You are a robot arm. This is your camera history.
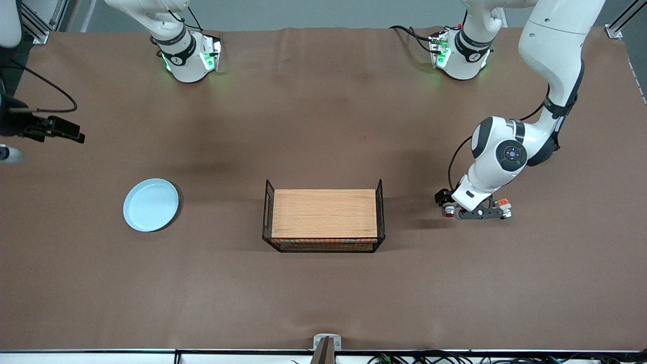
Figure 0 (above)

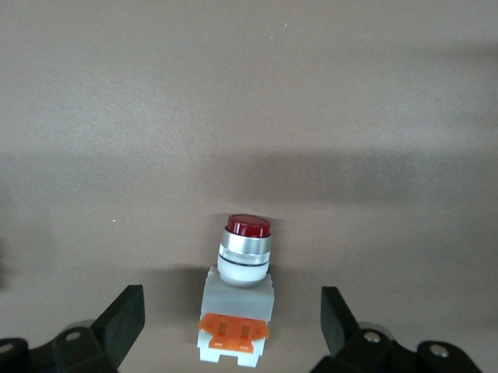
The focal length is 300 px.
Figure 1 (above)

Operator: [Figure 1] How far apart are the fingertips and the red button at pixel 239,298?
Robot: 1.1 cm
